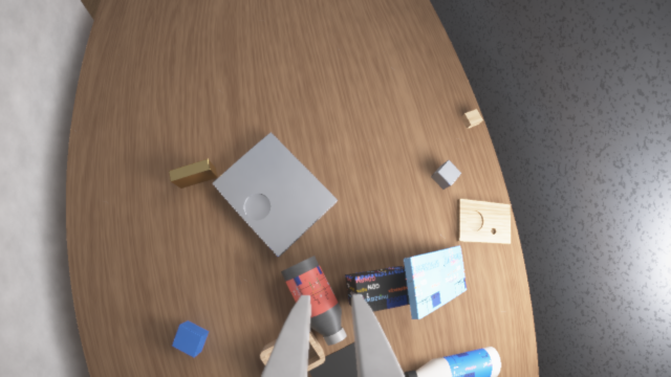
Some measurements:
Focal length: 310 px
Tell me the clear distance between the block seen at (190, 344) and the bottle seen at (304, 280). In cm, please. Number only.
14.0
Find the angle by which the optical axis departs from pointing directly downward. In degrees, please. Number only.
15
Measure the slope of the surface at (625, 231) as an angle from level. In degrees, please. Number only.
90
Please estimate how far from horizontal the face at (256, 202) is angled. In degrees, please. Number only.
0
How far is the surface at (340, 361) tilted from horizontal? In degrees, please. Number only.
0
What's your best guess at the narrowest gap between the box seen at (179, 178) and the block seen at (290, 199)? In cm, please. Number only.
0.9
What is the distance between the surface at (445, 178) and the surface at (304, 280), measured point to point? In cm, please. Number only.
25.9
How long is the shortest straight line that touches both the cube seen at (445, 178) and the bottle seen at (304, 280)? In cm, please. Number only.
22.5
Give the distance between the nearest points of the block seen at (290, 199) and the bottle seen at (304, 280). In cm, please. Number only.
2.0
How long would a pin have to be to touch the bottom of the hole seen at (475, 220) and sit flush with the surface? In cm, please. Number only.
0.5
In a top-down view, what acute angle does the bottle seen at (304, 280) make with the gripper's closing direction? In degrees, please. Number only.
64
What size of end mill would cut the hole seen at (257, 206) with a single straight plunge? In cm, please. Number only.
3.9
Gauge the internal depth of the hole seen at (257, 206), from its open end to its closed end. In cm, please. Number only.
0.6
